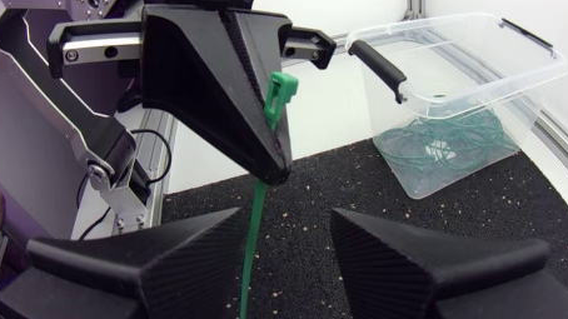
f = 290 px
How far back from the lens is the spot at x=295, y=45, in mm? 158
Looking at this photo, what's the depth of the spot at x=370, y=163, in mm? 411
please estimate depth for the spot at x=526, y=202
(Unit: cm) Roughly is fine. 29
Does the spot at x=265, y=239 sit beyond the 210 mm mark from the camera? Yes.
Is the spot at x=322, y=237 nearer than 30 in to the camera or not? Yes.
